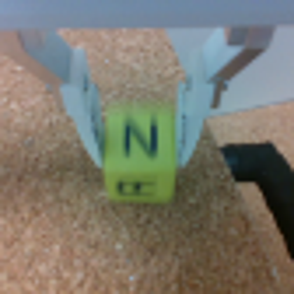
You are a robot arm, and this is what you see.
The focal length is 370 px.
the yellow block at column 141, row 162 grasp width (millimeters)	32
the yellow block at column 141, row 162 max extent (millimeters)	49
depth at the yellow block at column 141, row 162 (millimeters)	175
